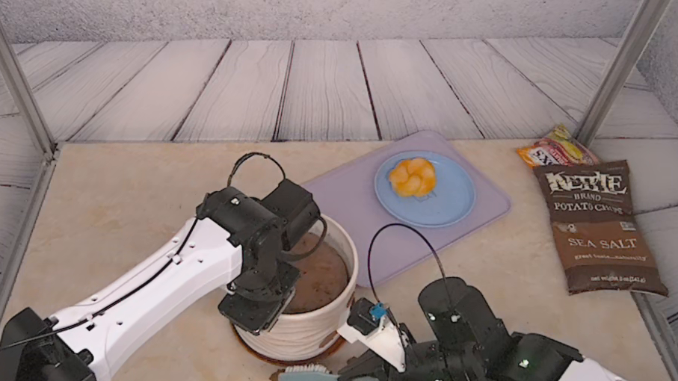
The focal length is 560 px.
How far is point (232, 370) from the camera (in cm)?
91.1
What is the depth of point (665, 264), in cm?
100.9
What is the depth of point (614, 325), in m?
0.96
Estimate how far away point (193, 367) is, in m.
0.92
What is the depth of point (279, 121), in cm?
123.0
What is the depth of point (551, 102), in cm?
119.8
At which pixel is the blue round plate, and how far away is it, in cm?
(451, 200), 112.6 cm
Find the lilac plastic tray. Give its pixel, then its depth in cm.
(487, 202), 111.9 cm
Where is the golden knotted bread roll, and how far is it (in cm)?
(413, 178), 112.3 cm
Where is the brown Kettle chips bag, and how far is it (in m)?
(588, 205), 1.073 m
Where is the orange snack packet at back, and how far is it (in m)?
(558, 147), 1.180 m
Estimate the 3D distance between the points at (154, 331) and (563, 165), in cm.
96.3
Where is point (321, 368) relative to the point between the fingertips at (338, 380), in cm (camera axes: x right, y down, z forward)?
-2.0, -0.7, 2.6
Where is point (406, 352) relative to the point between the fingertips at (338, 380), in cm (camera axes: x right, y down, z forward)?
7.6, -5.6, -6.2
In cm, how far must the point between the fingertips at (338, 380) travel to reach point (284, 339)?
12.7
